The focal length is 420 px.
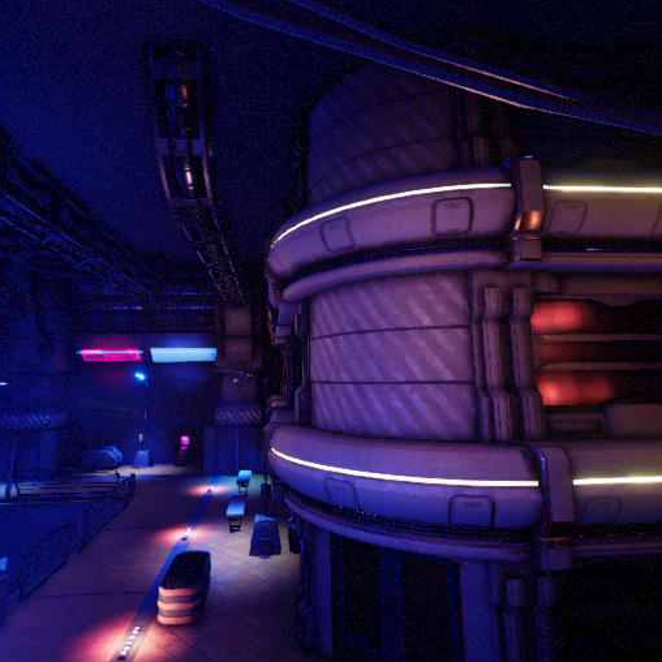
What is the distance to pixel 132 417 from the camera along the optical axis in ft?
92.0

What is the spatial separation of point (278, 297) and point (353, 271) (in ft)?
9.87

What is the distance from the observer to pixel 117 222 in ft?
57.9

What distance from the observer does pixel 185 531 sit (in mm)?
15944

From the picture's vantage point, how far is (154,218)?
1737 cm

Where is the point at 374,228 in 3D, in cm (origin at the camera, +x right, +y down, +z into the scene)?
(75, -183, 742)

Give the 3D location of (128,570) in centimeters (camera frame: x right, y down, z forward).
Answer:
(-628, 734, 1273)

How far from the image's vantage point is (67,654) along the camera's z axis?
8844mm

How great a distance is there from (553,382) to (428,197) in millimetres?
4173

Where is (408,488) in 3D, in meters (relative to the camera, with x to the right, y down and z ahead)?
(1.18, 2.44, 6.74)

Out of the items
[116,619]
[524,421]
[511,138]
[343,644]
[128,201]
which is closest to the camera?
[524,421]

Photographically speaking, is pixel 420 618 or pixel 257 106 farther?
pixel 257 106

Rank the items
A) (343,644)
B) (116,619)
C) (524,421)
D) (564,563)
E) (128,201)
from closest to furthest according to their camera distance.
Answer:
(564,563) < (524,421) < (343,644) < (116,619) < (128,201)

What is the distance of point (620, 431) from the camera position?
7.79 meters

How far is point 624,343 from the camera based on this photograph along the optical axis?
27.6ft

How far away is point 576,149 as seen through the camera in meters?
8.73

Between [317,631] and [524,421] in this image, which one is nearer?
[524,421]

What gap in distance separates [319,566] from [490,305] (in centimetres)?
662

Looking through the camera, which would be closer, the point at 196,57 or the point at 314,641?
the point at 196,57

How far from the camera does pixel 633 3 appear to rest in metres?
8.02

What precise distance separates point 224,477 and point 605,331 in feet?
70.5

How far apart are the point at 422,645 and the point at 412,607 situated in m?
0.60

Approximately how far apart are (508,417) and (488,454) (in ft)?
2.92
